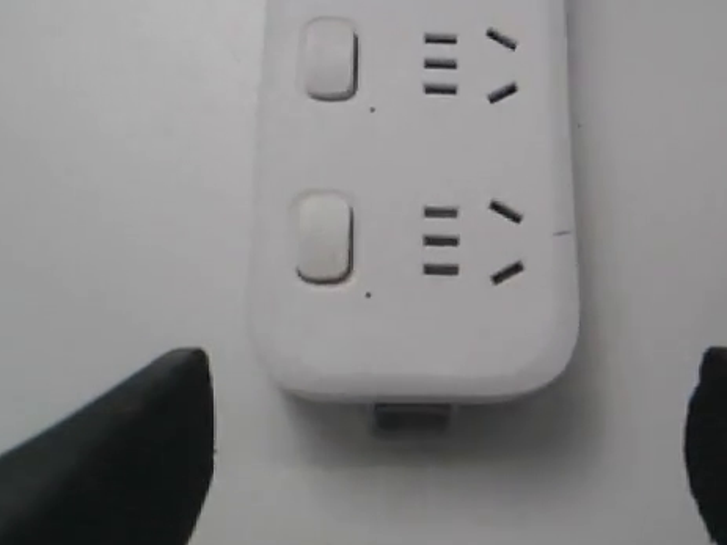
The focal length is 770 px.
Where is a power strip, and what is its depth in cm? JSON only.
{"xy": [421, 201], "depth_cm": 17.2}
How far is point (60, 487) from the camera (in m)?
0.076
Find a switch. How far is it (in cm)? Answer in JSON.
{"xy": [325, 237], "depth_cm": 16.8}
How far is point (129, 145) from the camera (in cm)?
20.0
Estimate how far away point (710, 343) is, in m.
0.195
